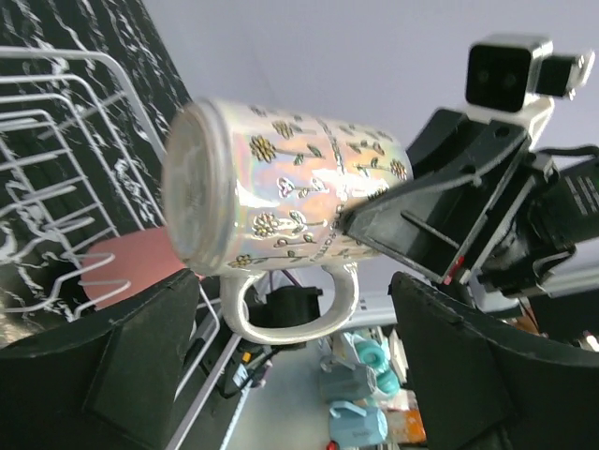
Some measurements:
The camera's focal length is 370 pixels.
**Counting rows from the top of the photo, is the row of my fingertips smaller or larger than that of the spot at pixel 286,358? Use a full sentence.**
The row number is smaller for the fingertips.

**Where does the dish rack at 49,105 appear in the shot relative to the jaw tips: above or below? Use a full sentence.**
In the shot, the dish rack at 49,105 is above the jaw tips.

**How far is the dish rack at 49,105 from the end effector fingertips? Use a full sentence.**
From the fingertips, the distance to the dish rack at 49,105 comes to 39.8 centimeters.

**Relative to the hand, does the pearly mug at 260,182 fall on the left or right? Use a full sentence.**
With respect to the fingers, the pearly mug at 260,182 is located on the left.

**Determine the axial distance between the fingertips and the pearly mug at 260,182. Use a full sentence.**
The fingertips would come level with the pearly mug at 260,182 after a forward move of 3.4 centimeters.

